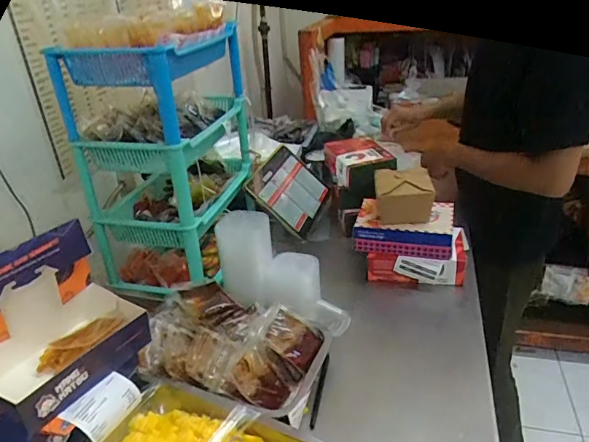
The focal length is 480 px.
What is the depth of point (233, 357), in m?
0.688
